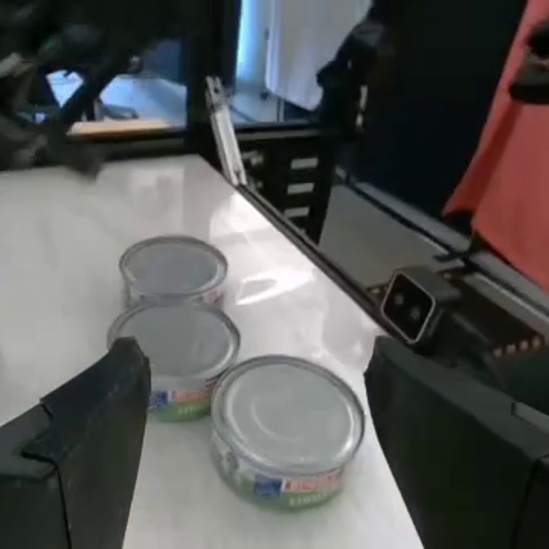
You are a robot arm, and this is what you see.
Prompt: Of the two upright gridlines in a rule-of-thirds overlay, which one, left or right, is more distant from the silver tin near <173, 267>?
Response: right

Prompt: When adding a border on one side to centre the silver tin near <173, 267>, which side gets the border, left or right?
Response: left

